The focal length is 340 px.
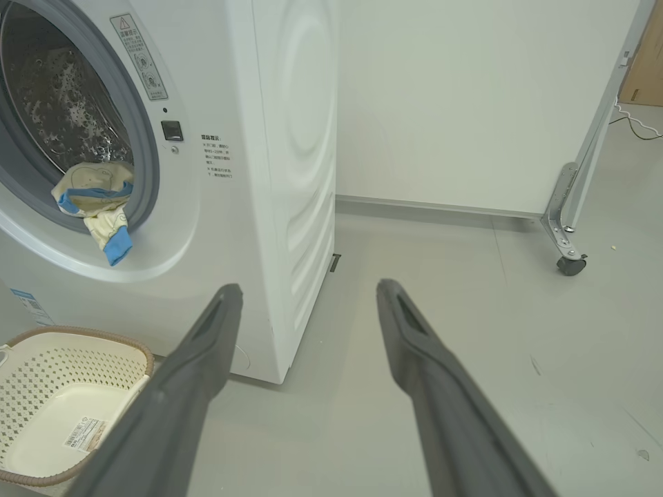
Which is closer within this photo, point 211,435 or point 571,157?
point 211,435

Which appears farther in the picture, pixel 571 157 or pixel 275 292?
pixel 571 157

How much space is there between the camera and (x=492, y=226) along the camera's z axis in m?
1.112

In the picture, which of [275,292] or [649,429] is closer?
[275,292]

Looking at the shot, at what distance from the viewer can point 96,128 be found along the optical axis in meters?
0.634

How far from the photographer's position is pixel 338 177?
1.072 meters

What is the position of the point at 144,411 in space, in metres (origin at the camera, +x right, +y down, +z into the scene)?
(-0.036, 0.032, 0.064)

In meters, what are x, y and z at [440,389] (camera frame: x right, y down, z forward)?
(0.023, 0.031, 0.076)

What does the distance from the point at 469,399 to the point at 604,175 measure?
1759mm

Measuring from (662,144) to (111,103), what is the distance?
2372mm

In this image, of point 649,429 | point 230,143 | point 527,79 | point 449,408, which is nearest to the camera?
point 449,408

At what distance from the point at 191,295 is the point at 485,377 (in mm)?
561

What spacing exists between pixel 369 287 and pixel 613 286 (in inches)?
24.33

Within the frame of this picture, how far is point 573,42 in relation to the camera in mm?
785

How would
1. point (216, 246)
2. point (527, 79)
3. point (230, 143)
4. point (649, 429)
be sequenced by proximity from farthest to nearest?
point (527, 79), point (649, 429), point (216, 246), point (230, 143)

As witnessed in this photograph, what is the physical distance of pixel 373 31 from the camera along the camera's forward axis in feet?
2.719

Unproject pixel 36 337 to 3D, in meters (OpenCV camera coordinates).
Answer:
(-0.519, 0.158, 0.562)

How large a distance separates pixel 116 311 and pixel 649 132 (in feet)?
8.493

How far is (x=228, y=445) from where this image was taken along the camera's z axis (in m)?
0.556

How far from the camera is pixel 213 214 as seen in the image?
409mm

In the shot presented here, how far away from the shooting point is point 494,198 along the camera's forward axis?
40.82 inches

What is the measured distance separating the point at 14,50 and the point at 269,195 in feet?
1.521

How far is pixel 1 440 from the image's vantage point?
515mm
